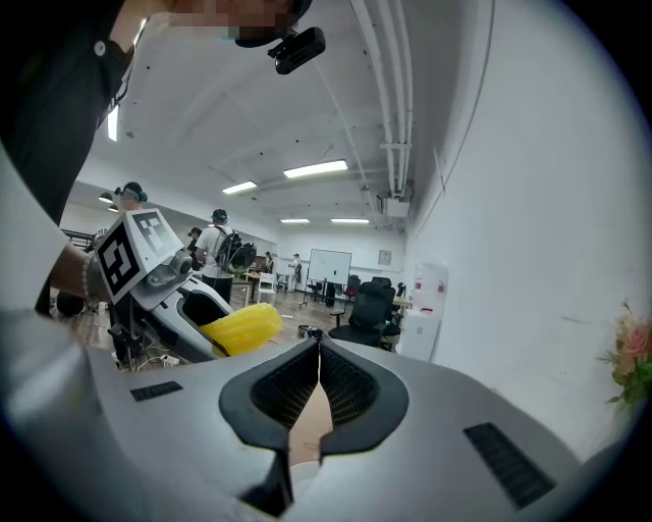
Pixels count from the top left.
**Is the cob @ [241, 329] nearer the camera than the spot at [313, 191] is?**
yes

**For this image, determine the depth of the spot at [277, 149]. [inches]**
Roughly 111.1 in from the viewpoint.

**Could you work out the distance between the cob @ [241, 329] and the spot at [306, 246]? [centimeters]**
About 543.1 cm, straight-line.

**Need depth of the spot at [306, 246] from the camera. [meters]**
Its depth is about 5.509 m.

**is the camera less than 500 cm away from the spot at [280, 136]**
yes

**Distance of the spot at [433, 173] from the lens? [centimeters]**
Around 165.6 cm.

